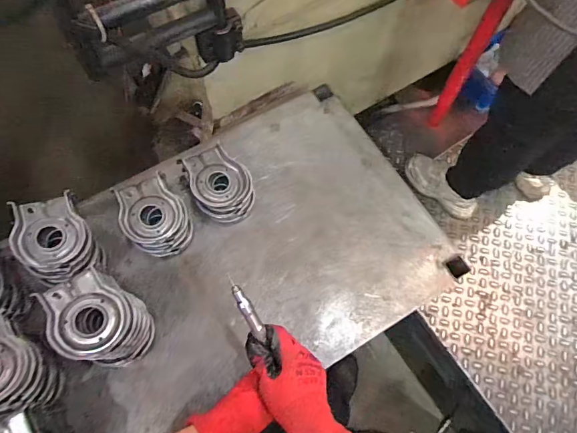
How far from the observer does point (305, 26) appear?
2.429ft

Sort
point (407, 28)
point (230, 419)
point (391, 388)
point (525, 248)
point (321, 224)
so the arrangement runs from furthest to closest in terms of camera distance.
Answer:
point (391, 388) > point (525, 248) > point (407, 28) > point (321, 224) > point (230, 419)

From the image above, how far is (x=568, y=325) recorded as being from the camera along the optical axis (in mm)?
1124

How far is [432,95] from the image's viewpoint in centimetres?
130.5

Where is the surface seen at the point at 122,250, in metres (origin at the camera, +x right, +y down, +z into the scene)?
(-0.318, 0.066, 0.745)

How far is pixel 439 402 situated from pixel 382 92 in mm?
1057

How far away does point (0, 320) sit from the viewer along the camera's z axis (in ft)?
1.932

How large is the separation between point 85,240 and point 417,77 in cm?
105.6

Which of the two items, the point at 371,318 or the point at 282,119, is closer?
the point at 371,318

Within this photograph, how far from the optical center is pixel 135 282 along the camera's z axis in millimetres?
721

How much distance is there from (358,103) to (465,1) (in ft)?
1.757

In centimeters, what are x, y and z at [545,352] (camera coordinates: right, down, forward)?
(72.3, 38.3, 109.4)

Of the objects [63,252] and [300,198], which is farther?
[300,198]

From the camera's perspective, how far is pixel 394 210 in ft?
2.502

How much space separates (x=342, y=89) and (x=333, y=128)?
361 millimetres

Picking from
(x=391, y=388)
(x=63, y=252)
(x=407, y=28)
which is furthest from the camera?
(x=391, y=388)

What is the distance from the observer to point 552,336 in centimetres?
111.3

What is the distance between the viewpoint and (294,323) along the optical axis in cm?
68.4

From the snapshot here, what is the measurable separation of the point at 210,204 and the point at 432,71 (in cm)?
89.3

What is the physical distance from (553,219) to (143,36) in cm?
129.6

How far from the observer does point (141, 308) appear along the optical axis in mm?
628

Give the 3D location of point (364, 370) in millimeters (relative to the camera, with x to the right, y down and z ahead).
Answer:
(266, 540, 1363)

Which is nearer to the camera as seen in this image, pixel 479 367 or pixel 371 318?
pixel 371 318
